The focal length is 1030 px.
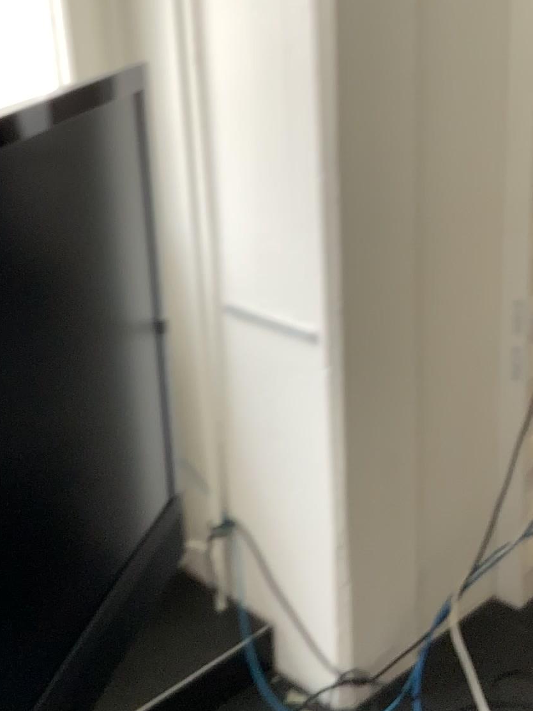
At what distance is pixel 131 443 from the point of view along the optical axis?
5.23ft

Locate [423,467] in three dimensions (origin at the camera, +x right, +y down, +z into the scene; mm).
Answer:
(342, 241, 2281)

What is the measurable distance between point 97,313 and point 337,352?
62 cm

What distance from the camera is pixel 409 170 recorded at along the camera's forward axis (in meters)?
1.95

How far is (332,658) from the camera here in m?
2.22

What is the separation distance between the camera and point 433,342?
2.20 m

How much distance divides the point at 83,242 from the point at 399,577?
122 cm

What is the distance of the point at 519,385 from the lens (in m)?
2.33

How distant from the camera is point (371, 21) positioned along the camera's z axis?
1753mm

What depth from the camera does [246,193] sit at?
76.7 inches

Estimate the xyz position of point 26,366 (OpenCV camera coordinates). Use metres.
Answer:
(-0.29, 0.01, 1.24)

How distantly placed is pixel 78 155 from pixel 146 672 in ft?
3.98

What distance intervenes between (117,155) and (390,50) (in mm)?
613

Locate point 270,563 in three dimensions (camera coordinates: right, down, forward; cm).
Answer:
(1, 45, 226)

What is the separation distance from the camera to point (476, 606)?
2518mm

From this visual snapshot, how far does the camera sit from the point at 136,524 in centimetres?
163
